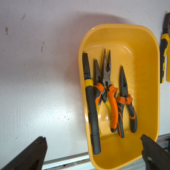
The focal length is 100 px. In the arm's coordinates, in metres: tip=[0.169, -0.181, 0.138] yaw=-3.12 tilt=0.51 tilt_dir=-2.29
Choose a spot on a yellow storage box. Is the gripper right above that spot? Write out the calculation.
Yellow storage box: at (144, 74)
Where the gripper would land: (71, 105)
Offset right in the picture ≈ 0.164 m
Offset up in the picture ≈ 0.058 m
Picture right, in the arm's axes = (cos(yaw), sin(yaw)) = (cos(-3.12), sin(-3.12)) = (-1.000, -0.022)
Picture up, in the arm's axes = (-sin(yaw), cos(yaw)) = (0.022, -1.000)
Move = offset right * picture right + offset up * picture up = 0.164 * (-1.000, -0.022) + 0.058 * (0.022, -1.000) = (-0.163, -0.062) m
New position = tip + move = (0.169, -0.181) + (-0.163, -0.062) = (0.006, -0.243) m
Length of the move = sqrt((-0.163)^2 + (-0.062)^2) = 0.174 m
Lined up (within 0.02 m)? 0.174 >= 0.02, so no
